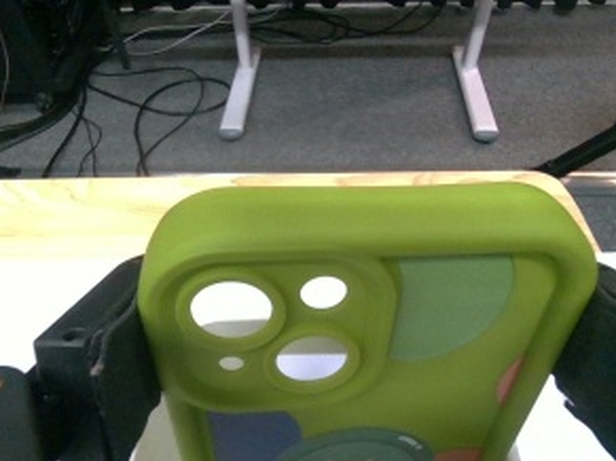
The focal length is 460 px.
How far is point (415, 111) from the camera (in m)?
1.482
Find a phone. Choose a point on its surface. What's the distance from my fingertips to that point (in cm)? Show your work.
Where the fingertips would meet: pixel (346, 279), depth ≈ 11.2 cm
Phone: pixel (358, 311), depth ≈ 7.5 cm
Ahead = object depth - fingertip depth = 7.5 - 11.2 = -3.7 cm
Right of the fingertips ≈ -0.1 cm
Down from the fingertips ≈ 0.3 cm
Total distance = sqrt(ahead^2 + right^2 + down^2) = sqrt((-3.7)^2 + (-0.1)^2 + 0.3^2) = 3.7 cm
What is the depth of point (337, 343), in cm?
7.8
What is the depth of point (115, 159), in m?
1.354
